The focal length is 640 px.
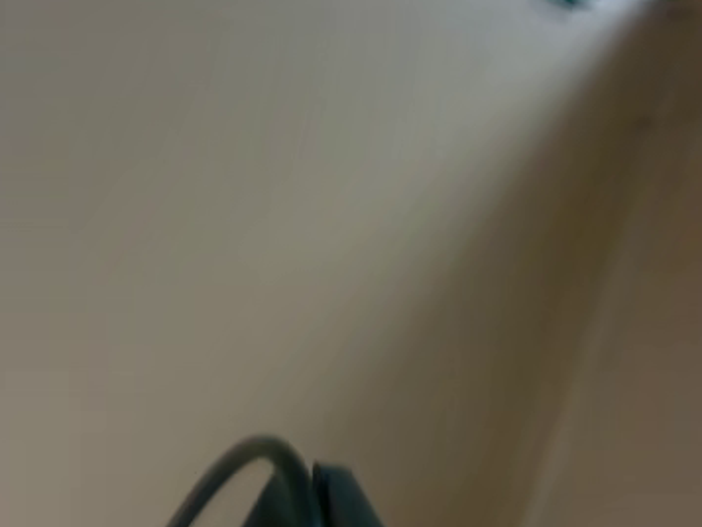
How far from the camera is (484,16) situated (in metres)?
0.547

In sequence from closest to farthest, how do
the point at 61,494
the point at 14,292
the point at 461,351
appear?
the point at 14,292
the point at 61,494
the point at 461,351

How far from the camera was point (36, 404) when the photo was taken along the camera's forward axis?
0.507m

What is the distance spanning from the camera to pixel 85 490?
550mm

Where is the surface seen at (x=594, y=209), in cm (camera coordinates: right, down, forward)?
(24.3, -5.4, 65.1)

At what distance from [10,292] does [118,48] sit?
201 mm

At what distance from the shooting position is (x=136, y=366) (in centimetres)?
53.0

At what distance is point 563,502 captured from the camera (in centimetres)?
71.2

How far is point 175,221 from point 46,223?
0.097m

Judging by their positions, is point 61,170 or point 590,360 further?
point 590,360

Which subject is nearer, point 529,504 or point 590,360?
point 590,360

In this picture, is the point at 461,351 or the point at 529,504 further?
the point at 529,504

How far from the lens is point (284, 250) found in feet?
1.793

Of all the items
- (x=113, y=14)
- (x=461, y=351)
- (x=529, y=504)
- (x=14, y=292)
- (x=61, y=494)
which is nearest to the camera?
(x=113, y=14)

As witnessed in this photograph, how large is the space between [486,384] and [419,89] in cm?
31.5

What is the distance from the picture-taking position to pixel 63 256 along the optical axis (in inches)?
18.81

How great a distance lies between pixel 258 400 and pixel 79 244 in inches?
8.45

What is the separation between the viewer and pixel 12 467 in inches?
20.37

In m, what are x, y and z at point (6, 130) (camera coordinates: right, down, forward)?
(-0.243, -0.094, 0.434)

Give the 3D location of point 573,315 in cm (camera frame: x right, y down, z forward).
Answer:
(23.3, 5.5, 68.7)

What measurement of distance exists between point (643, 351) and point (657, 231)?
4.56 inches

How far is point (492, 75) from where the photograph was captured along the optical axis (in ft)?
1.857

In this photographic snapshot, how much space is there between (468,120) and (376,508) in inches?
16.11
